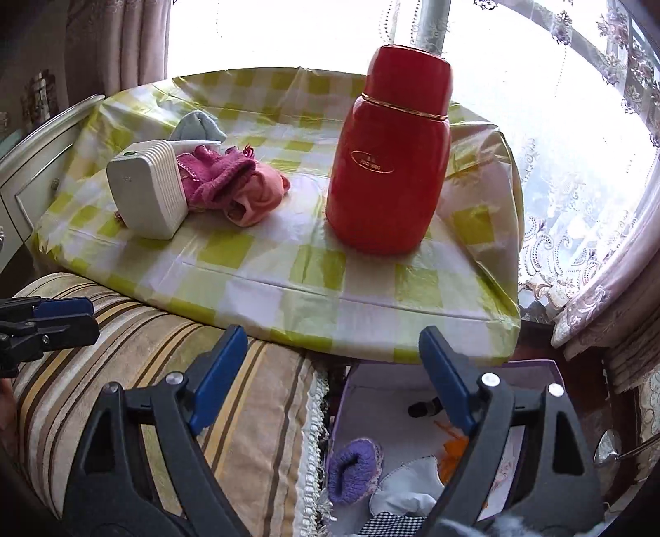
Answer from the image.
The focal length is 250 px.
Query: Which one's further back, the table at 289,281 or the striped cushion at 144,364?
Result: The table.
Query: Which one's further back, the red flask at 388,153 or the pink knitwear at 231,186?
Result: The pink knitwear.
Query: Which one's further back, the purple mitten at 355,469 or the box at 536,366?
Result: The box.
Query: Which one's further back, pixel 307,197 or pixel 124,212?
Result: Pixel 307,197.
